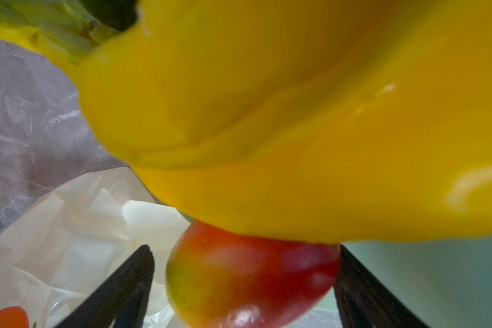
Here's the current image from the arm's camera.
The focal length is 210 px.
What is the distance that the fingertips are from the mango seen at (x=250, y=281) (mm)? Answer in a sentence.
Right now, the mango seen at (x=250, y=281) is 23 millimetres from the gripper tips.
